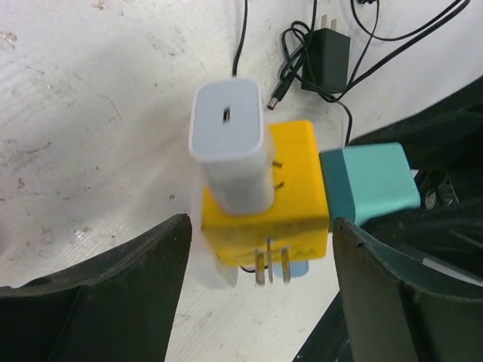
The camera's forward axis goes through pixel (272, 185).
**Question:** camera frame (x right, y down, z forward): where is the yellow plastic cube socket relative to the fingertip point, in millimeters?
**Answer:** 15, 1, 0

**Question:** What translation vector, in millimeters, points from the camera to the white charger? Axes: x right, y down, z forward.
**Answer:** -14, -12, 113

